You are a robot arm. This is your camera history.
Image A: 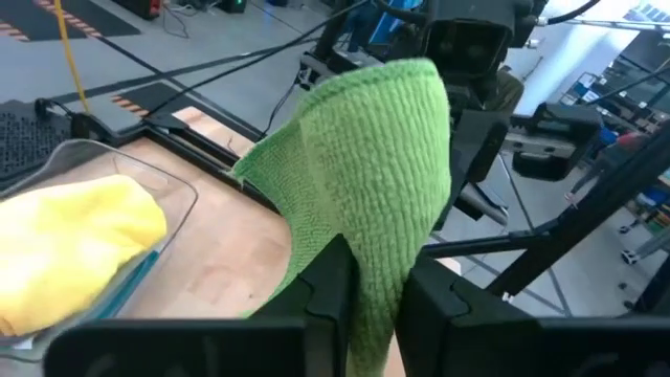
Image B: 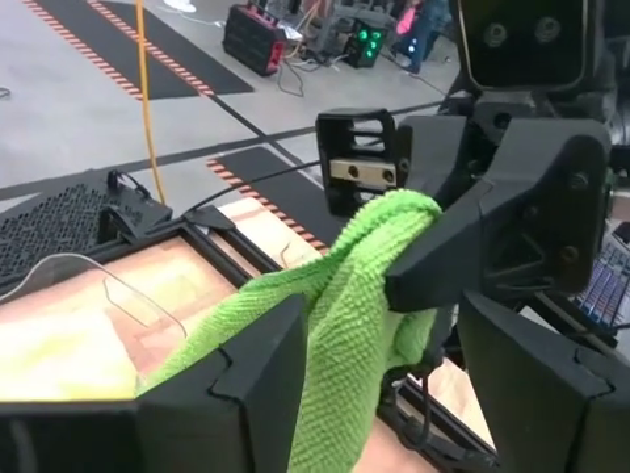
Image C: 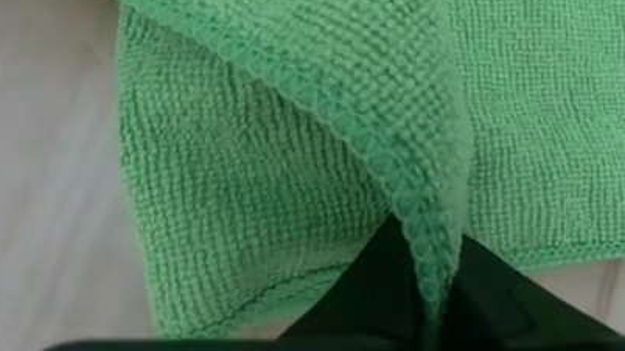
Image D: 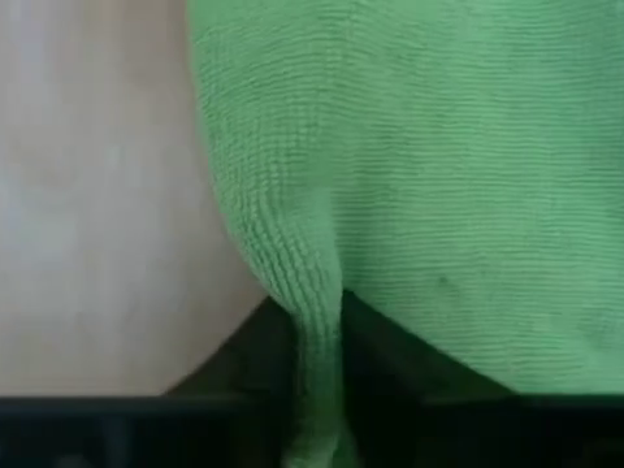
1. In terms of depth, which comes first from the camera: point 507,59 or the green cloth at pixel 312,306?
the green cloth at pixel 312,306
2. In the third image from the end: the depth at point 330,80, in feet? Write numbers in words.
fourteen feet
